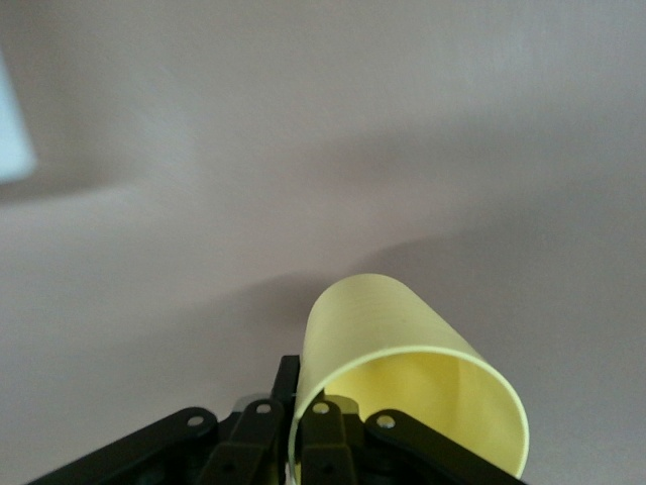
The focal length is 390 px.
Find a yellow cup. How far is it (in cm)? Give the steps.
Location: (378, 349)
Endpoints: (299, 379), (498, 373)
Span in pixels = sqrt((498 - 299)**2 + (379 - 373)**2) = 199 px
Real span ~ 6.7 cm
Distance from the camera = focal length * real span / span in pixels = 390 * 6.7 / 199 = 13.1 cm
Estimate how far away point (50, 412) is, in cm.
26.0
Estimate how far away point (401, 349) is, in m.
0.121
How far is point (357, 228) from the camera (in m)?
0.244
